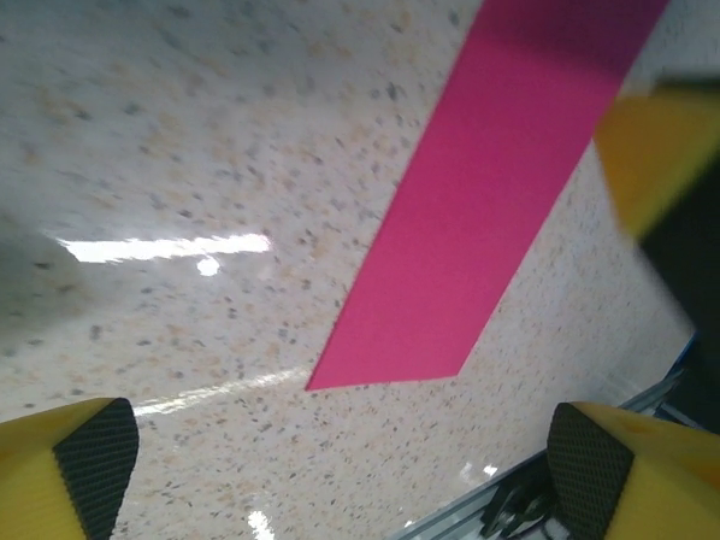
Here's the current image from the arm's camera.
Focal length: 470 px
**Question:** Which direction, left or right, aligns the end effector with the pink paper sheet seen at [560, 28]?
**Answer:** right

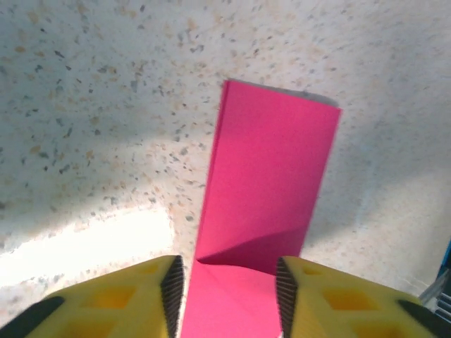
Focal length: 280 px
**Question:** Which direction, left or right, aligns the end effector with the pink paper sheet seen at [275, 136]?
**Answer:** right

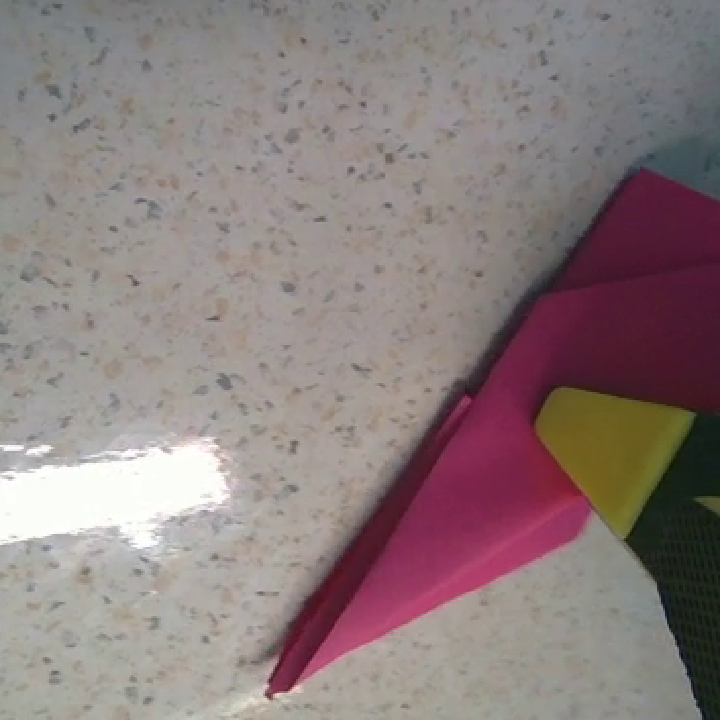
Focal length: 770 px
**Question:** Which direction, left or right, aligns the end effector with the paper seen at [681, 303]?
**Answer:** right

